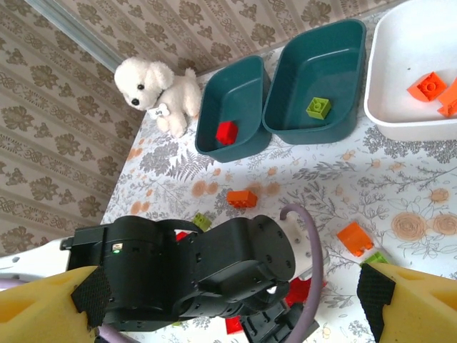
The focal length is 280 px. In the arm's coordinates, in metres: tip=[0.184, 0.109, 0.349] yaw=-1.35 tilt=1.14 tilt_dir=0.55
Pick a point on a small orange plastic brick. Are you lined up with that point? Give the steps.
Small orange plastic brick: at (354, 239)
Where the gripper would land if lowered vertically: (395, 333)
Error right in the image ≈ -0.011 m
Error up in the image ≈ 0.110 m
Image right, in the arm's axes = (cos(yaw), sin(yaw)) = (cos(-1.35), sin(-1.35)) = (0.219, -0.976)
Image up, in the arm's axes = (-sin(yaw), cos(yaw)) = (0.976, 0.219)
Move = error right × image right + error up × image up = -0.011 × (0.219, -0.976) + 0.110 × (0.976, 0.219) = (0.105, 0.035) m
Goal = tip + move = (0.184, 0.109) + (0.105, 0.035) = (0.289, 0.144) m
Distance to move = √(0.105² + 0.035²) = 0.111 m
Lined up (within 0.02 m)? 0.111 ≥ 0.02, so no
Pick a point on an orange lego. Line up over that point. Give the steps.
Orange lego: at (240, 199)
Where the gripper would land if lowered vertically: (395, 333)
Error right in the image ≈ -0.183 m
Error up in the image ≈ 0.219 m
Image right, in the arm's axes = (cos(yaw), sin(yaw)) = (cos(-1.35), sin(-1.35)) = (0.219, -0.976)
Image up, in the arm's axes = (-sin(yaw), cos(yaw)) = (0.976, 0.219)
Move = error right × image right + error up × image up = -0.183 × (0.219, -0.976) + 0.219 × (0.976, 0.219) = (0.174, 0.227) m
Goal = tip + move = (0.184, 0.109) + (0.174, 0.227) = (0.358, 0.336) m
Distance to move = √(0.174² + 0.227²) = 0.286 m
Lined up already (within 0.02 m)? 0.286 ≥ 0.02, so no
